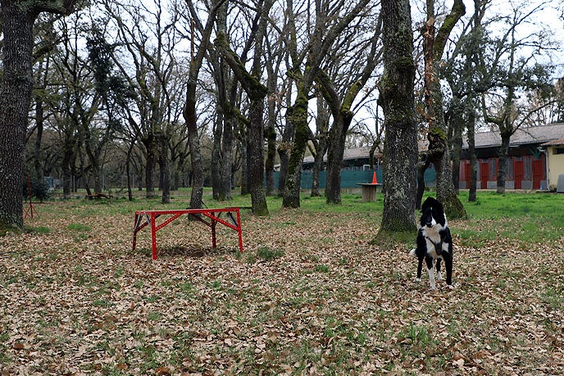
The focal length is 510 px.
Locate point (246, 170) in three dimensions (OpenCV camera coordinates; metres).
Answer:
(-2.38, -1.18, 35.05)

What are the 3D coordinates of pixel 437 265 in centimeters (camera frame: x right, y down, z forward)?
(210, 105, 672)

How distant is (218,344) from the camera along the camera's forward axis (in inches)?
192

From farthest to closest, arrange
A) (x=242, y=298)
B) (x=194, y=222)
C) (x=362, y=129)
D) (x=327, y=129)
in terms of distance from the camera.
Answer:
(x=362, y=129) → (x=327, y=129) → (x=194, y=222) → (x=242, y=298)

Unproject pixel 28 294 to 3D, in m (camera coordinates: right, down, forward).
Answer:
(-3.23, 1.37, 6.82)

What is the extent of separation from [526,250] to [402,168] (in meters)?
2.78

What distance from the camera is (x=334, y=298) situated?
6258 mm

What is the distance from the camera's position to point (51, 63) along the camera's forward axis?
114 feet

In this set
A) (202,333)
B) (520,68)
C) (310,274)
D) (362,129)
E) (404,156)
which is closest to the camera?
(202,333)

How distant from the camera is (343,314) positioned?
18.4 ft

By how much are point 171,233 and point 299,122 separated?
7.35 m

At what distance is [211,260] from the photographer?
9.03 m

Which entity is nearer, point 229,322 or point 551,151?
point 229,322

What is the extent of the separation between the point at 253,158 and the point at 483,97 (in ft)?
45.9

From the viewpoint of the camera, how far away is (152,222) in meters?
8.79

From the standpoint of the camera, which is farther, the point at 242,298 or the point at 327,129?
the point at 327,129

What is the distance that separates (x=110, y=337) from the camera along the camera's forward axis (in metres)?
5.21

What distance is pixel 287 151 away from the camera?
30489mm

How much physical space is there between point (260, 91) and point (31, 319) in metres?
11.4

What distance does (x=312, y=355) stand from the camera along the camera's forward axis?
449 cm

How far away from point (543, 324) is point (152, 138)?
27612 mm

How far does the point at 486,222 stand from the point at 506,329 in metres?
9.11
